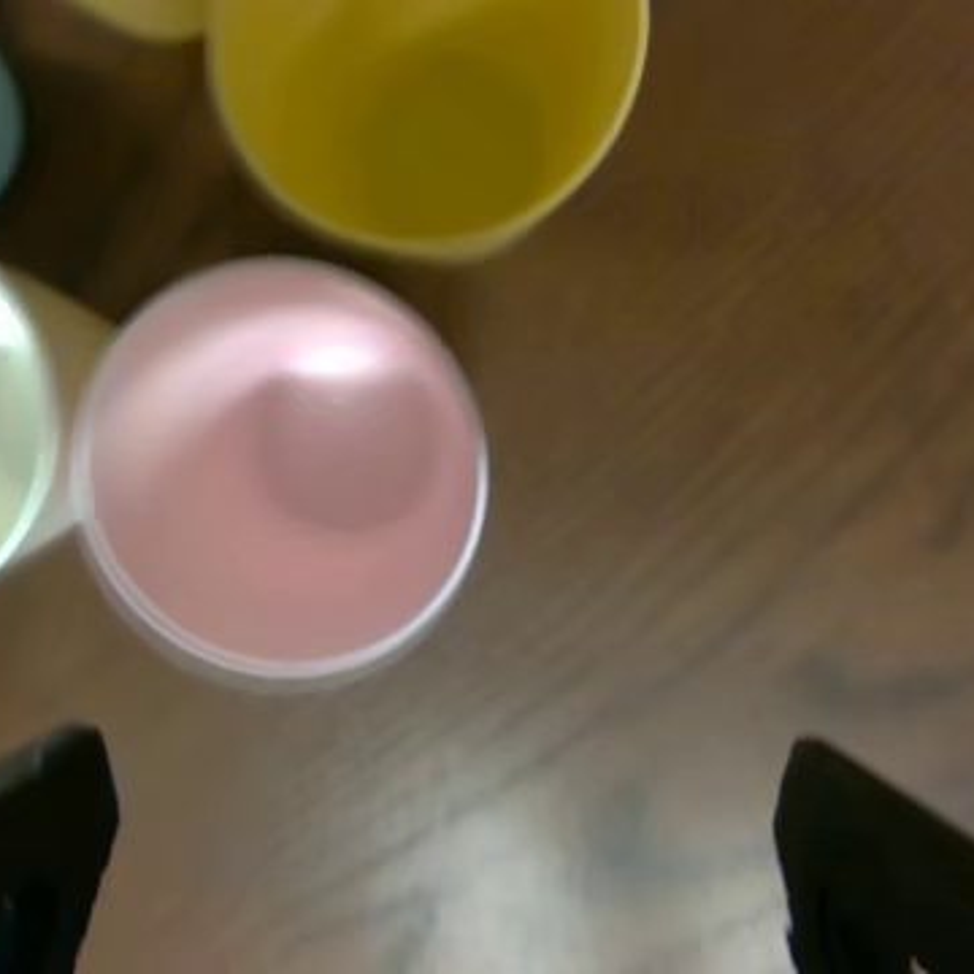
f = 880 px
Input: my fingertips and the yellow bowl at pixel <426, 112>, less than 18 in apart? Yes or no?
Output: yes
